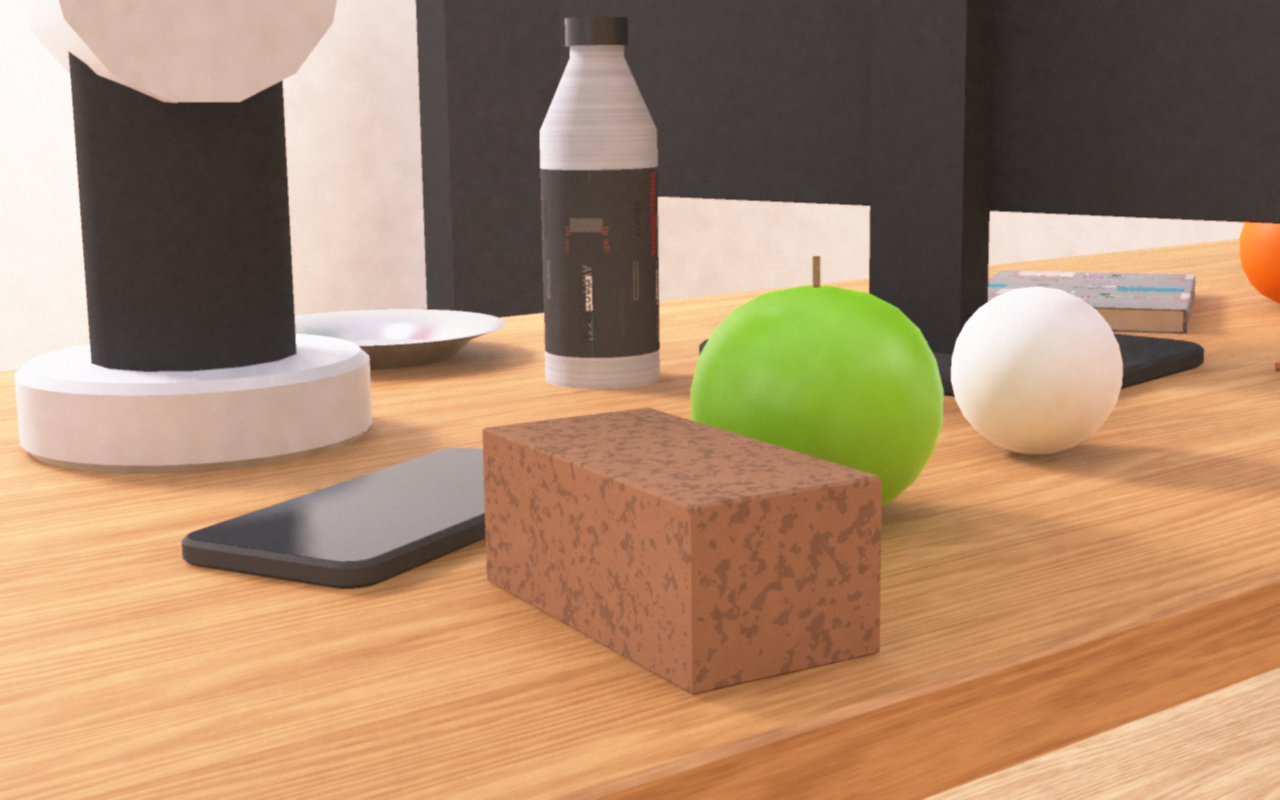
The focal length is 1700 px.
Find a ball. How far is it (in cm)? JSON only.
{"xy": [1036, 370], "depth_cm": 62.4}
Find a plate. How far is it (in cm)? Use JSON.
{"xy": [401, 331], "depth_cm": 96.8}
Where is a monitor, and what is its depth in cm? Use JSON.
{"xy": [964, 124], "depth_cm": 81.9}
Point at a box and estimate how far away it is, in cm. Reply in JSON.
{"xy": [685, 544], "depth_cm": 39.7}
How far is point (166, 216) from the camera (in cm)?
65.6
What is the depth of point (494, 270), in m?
3.131
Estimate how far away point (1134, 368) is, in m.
0.801
